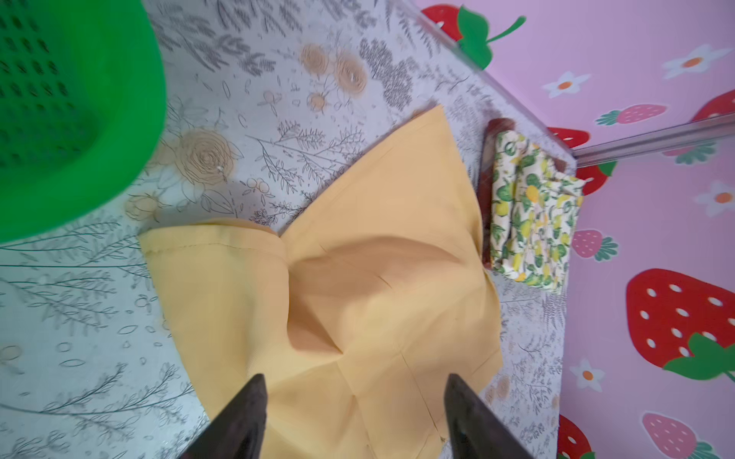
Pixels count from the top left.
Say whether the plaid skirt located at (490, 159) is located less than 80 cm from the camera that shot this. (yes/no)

Yes

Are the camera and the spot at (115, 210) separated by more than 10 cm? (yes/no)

Yes

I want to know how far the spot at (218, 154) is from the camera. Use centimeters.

Roughly 21.3 cm

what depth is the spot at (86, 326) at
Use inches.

Roughly 6.8 in

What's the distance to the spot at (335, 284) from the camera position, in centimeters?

Roughly 23.3 cm

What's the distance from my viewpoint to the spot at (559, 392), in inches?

Roughly 24.3 in

